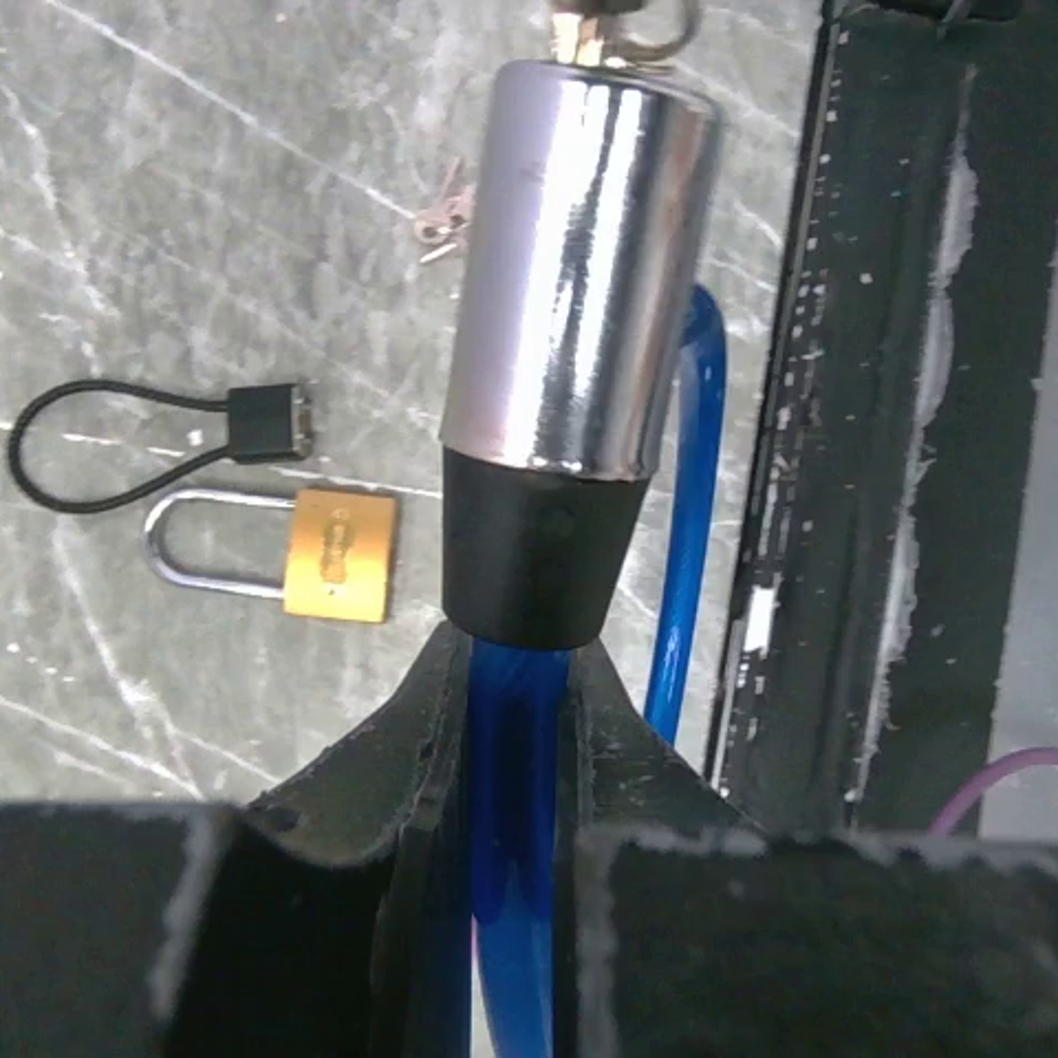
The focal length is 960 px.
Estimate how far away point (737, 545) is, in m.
0.439
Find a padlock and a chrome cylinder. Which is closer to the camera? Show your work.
Padlock: pixel (338, 567), depth ~ 42.3 cm
Chrome cylinder: pixel (598, 166), depth ~ 9.6 cm
Comparison: 9.6 < 42.3
Answer: chrome cylinder
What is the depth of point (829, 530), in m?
0.437
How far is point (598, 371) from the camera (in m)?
0.100
